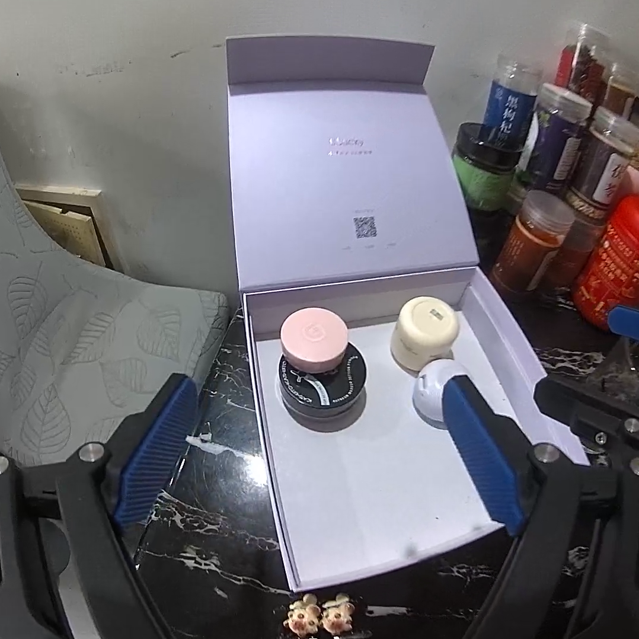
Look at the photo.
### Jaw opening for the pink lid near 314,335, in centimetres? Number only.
4.9

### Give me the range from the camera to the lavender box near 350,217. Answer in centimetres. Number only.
31.9

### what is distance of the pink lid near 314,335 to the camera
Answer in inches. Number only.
10.5

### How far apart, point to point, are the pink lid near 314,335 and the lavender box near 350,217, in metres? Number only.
0.113

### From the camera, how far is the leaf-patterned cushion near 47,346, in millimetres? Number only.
555

